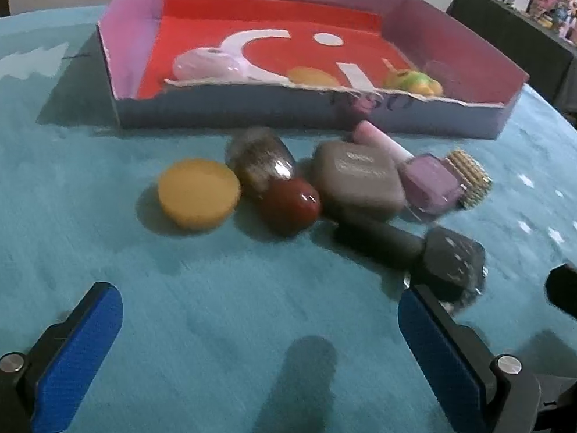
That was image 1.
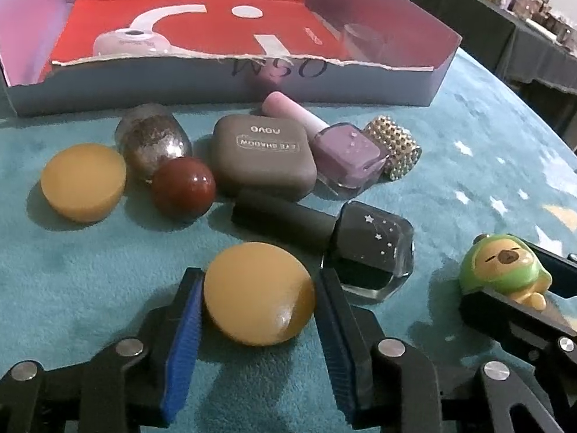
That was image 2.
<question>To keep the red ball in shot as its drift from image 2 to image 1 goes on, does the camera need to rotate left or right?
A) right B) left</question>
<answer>A) right</answer>
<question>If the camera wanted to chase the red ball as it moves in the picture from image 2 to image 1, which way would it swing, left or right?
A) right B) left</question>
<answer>A) right</answer>
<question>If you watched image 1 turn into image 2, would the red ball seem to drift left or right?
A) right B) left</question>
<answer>B) left</answer>
